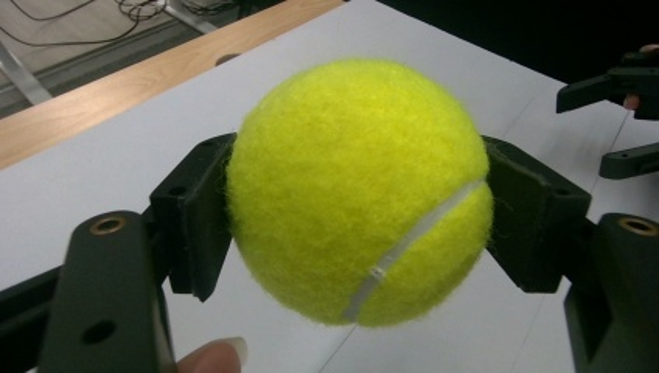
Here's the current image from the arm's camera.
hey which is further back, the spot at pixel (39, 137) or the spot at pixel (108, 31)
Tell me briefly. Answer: The spot at pixel (108, 31), I'd say.
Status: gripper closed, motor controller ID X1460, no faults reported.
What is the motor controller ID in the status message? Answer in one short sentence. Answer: The motor controller ID is X1460.
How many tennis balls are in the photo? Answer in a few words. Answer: One tennis ball
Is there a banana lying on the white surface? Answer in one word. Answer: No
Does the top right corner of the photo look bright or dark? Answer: Very dark
